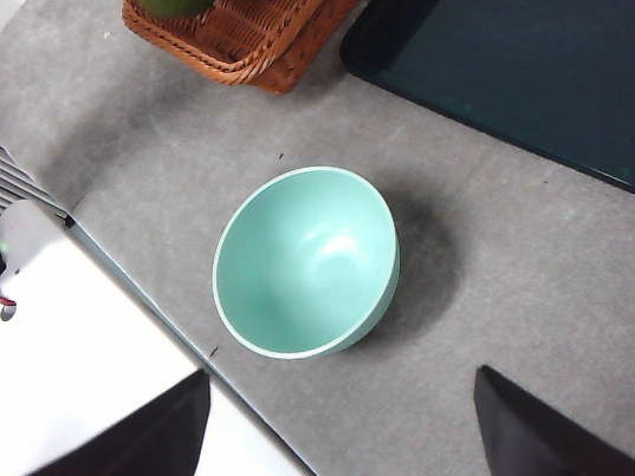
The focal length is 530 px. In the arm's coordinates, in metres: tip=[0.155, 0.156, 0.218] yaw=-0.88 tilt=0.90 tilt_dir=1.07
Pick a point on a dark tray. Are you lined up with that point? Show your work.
Dark tray: pixel (544, 70)
Going straight down, the gripper lands at: (494, 458)
Gap right in the picture ≈ 0.061 m
Gap up in the picture ≈ 0.236 m
Picture right, in the arm's axes = (cos(yaw), sin(yaw)) = (cos(-0.88), sin(-0.88)) = (0.637, -0.771)
Picture up, in the arm's axes = (-sin(yaw), cos(yaw)) = (0.771, 0.637)
Move = gap right · picture right + gap up · picture up = 0.061 · (0.637, -0.771) + 0.236 · (0.771, 0.637) = (0.221, 0.103) m
New position = tip + move = (0.155, 0.156) + (0.221, 0.103) = (0.376, 0.259) m
Distance to move = √(0.221² + 0.103²) = 0.244 m
Lined up (within 0.02 m)? 0.244 ≥ 0.02, so no
